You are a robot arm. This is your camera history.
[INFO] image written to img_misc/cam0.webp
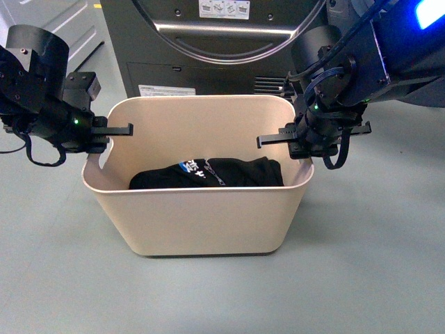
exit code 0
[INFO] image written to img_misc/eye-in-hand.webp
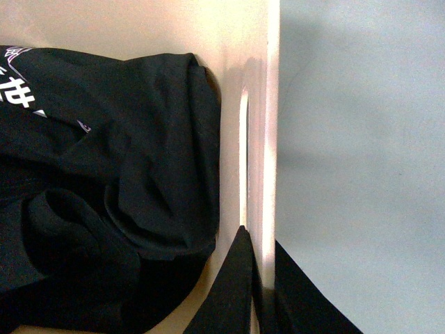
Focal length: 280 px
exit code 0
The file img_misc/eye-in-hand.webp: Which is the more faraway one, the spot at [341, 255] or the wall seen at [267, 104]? The spot at [341, 255]
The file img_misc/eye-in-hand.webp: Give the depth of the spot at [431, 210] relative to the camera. 331 mm
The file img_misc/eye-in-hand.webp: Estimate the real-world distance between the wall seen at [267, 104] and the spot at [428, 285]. 388 mm
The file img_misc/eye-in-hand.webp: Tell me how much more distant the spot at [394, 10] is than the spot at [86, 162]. 86 mm
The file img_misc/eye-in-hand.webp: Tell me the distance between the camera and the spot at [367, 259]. 325 mm
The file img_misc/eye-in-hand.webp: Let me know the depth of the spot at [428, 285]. 332 mm
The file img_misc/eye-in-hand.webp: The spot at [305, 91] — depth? 314 mm
